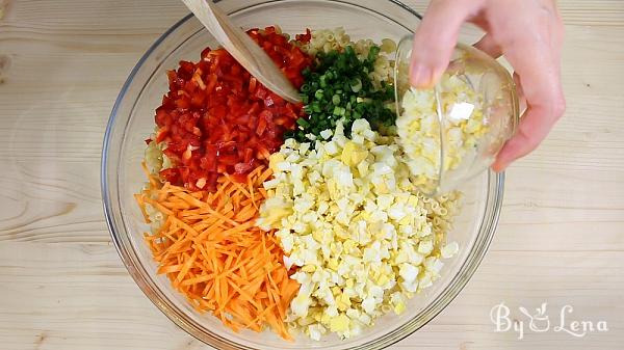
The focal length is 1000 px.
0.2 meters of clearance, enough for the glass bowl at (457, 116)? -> yes
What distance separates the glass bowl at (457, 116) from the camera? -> Roughly 22.7 inches.
